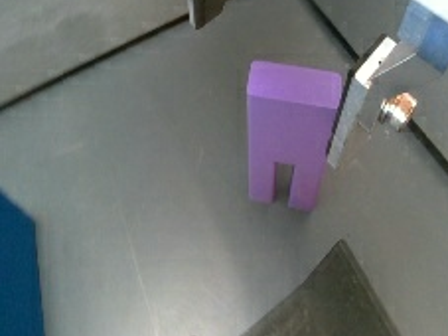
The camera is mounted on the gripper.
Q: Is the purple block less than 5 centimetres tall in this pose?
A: No.
